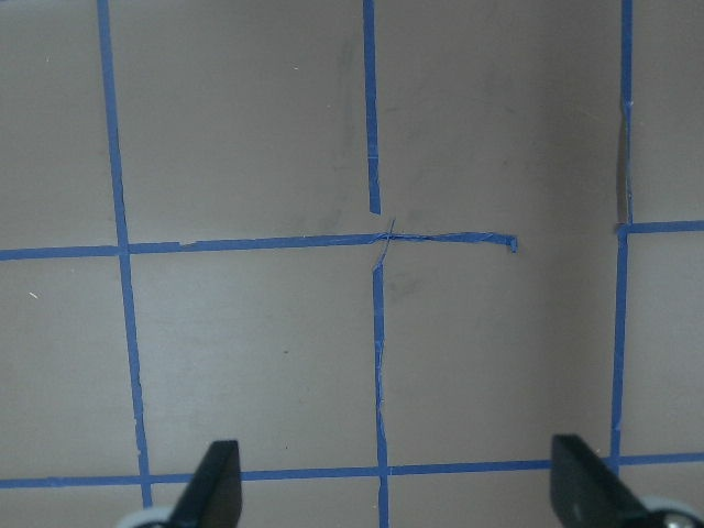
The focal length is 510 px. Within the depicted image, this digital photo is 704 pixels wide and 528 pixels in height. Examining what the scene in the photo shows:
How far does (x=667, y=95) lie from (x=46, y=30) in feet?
1.865

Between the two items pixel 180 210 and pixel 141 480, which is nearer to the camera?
pixel 180 210

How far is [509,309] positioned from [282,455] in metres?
0.269

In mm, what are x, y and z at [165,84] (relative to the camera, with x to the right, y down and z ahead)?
(-172, -166, 466)

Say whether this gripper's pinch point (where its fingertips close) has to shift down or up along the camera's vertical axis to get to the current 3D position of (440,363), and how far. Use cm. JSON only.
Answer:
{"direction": "down", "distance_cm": 3.8}

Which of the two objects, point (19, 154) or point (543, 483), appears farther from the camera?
point (543, 483)

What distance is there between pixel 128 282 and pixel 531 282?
1.272 feet

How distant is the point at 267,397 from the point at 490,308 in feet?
0.770

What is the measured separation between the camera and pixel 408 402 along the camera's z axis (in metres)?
0.506

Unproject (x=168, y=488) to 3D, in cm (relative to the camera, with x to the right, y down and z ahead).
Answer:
(-18.8, 22.7, 51.9)

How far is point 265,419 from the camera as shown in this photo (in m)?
0.509

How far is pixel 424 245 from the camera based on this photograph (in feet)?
1.593

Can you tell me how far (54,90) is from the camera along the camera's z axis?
46.7 cm

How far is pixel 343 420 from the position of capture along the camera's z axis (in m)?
0.509

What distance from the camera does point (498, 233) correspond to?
1.587 ft

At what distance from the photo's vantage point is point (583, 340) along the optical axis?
0.498m

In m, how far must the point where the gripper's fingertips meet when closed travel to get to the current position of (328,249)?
0.336

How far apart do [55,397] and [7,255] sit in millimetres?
147

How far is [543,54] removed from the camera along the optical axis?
46.1 centimetres

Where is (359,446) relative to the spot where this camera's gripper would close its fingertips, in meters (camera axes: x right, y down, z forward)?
(-0.006, 0.123, 0.352)

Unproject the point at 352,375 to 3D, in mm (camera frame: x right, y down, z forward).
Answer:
(-1, 108, 503)

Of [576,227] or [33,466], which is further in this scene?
[33,466]

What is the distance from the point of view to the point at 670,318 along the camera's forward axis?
49.5 centimetres

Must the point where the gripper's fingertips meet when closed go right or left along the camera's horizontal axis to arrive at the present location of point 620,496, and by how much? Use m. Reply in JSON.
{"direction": "right", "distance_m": 0.047}

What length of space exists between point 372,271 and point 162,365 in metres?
0.226
